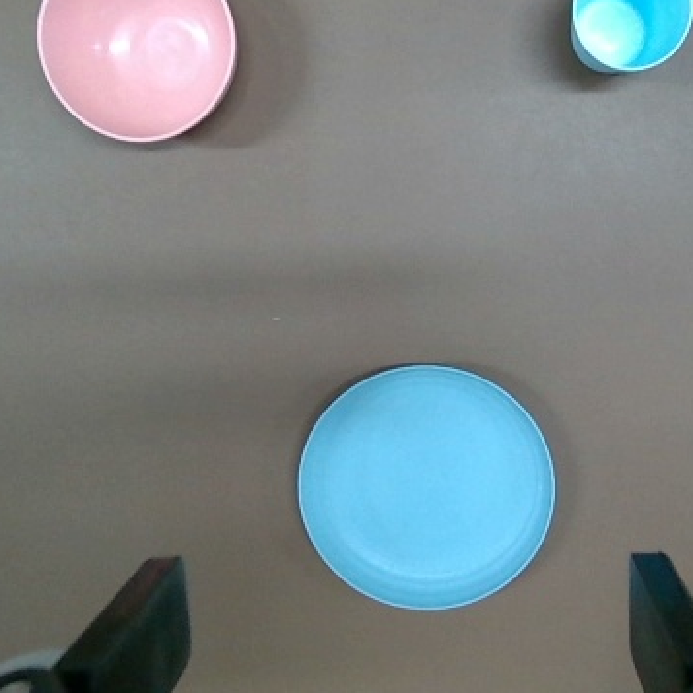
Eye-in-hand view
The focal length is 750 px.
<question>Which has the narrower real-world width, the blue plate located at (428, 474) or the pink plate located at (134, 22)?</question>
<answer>the pink plate</answer>
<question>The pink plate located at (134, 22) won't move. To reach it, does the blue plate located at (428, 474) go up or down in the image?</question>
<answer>up</answer>
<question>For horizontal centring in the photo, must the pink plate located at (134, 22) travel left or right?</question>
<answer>right</answer>
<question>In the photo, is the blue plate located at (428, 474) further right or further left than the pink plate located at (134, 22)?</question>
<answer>right</answer>
